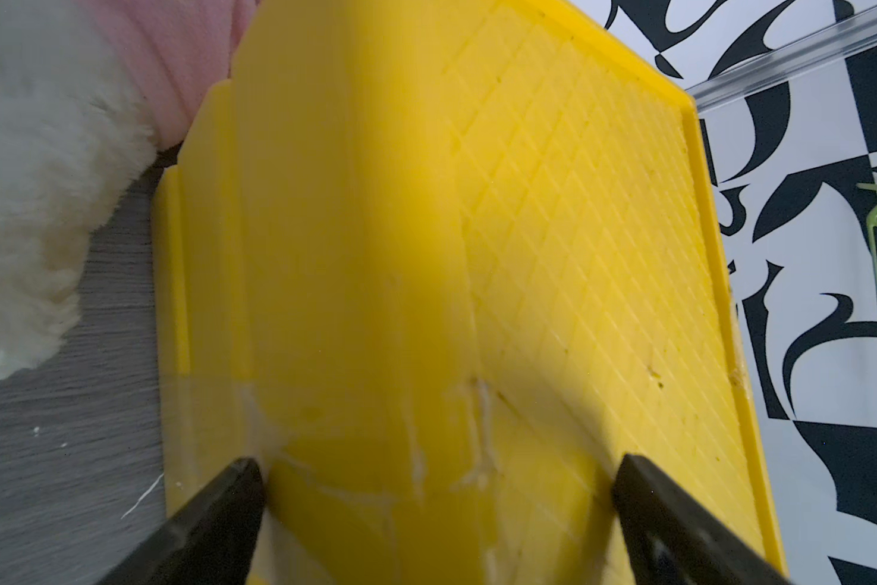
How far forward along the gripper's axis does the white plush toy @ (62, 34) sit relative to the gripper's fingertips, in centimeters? Close to 11 centimeters.
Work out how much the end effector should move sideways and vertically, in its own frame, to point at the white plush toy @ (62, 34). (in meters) You'd move 0.14 meters left and 0.09 meters up.
